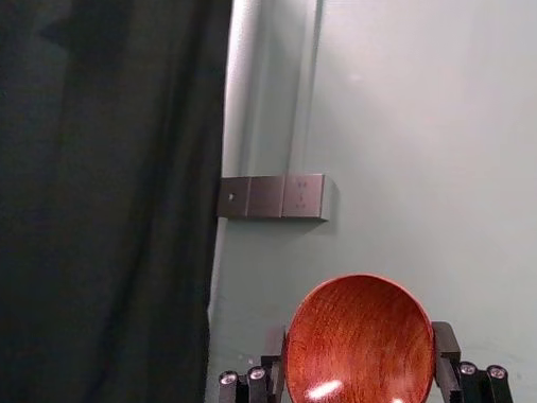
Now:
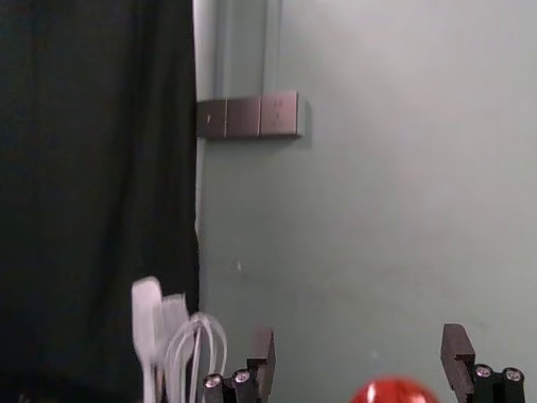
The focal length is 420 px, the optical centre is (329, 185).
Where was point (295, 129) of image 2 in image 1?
[319, 213]
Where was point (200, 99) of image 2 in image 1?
[224, 176]
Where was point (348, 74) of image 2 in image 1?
[378, 157]
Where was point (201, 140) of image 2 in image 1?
[222, 220]
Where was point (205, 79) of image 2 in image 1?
[231, 155]
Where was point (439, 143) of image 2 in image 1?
[478, 237]
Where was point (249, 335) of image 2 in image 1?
out of view
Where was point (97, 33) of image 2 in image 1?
[126, 110]
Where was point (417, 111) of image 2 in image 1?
[453, 200]
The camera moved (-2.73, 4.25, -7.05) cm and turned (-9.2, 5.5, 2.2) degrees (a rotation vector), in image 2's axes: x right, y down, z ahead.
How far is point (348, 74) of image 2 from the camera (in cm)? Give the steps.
Same point in image 1: (378, 157)
Lens distortion: small
Corrected for the turn = (378, 157) rotated by (9.2, -5.5, -2.2) degrees = (336, 87)
Disparity in y = 87 − 74 = 13 px
Pixels from centre = 87 − 185 = -98 px
Depth = (focal length × move down − pixels from centre × move ahead) ÷ disparity = (420 × 4.25 − (-98) × (-7.05)) ÷ 13 = (1785 − 690.9) ÷ 13 = 1094.1 ÷ 13 = 84.2 cm
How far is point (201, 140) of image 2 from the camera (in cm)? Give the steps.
Same point in image 1: (222, 220)
Lens distortion: small
Corrected for the turn = (222, 220) rotated by (9.2, -5.5, -2.2) degrees = (178, 157)
Disparity in x = 178 − 201 = -23 px
Pixels from centre = 178 − 329 = -151 px
Depth = (focal length × move right − pixels from centre × move ahead) ÷ disparity = (420 × (-2.73) − (-151) × (-7.05)) ÷ (-23) = (-1146.6 − 1064.55) ÷ (-23) = -2211.15 ÷ (-23) = 96.1 cm
